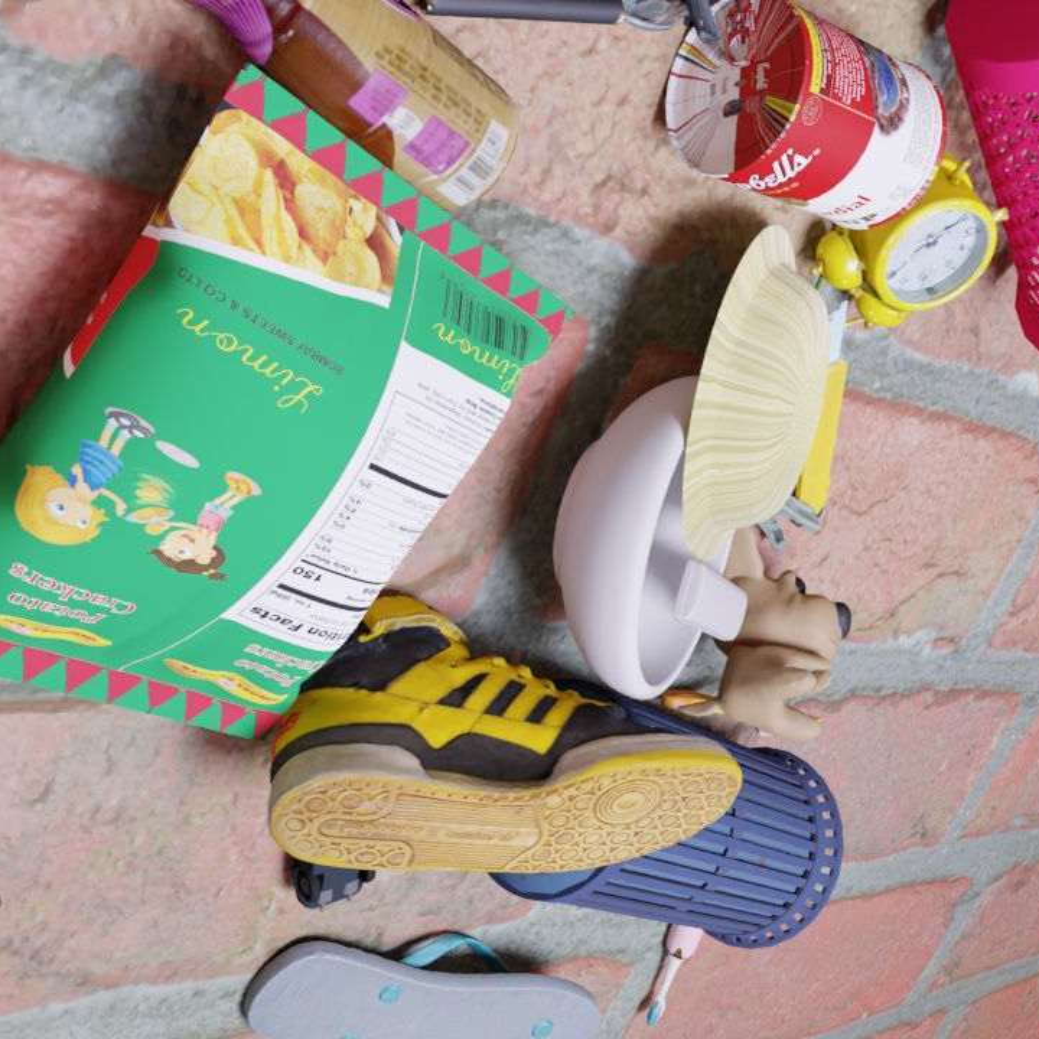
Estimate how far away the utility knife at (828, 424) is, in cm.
82.3
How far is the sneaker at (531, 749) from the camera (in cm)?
68.6
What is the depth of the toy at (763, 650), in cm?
83.9
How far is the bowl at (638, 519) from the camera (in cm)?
71.7
